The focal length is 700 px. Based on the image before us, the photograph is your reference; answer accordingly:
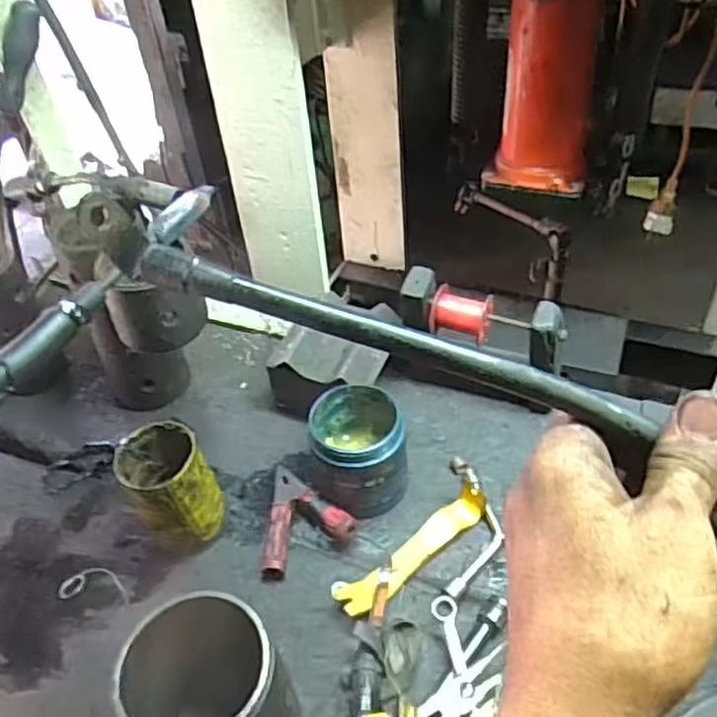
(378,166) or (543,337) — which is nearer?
(543,337)

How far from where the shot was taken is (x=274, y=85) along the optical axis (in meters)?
0.85

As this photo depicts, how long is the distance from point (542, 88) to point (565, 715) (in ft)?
2.57

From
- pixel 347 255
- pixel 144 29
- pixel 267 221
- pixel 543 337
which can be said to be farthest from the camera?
pixel 144 29

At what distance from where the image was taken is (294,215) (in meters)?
0.97

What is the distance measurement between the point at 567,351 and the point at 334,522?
0.54 meters

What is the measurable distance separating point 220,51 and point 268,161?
0.14 meters

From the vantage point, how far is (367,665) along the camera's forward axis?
1.875 ft

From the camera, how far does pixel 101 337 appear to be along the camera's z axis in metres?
0.76

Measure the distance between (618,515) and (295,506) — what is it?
0.51m

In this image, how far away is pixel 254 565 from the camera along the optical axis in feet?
2.22

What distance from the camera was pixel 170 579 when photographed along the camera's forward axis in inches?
26.57

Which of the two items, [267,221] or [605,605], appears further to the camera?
[267,221]

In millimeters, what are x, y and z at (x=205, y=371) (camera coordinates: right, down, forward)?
(-190, 17, 874)

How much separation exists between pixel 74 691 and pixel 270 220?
0.64 metres

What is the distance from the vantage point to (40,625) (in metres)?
0.67

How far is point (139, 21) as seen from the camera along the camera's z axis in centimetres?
203.3

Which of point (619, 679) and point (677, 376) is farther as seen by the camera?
point (677, 376)

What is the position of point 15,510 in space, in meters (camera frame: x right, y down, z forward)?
(-0.366, 0.162, 0.750)

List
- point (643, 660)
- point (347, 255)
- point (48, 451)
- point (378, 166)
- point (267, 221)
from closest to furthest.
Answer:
point (643, 660) < point (48, 451) < point (267, 221) < point (378, 166) < point (347, 255)

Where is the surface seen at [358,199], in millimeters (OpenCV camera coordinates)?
(1, -291, 1289)

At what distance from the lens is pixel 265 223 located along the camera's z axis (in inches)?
39.86

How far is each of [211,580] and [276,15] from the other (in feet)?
1.98
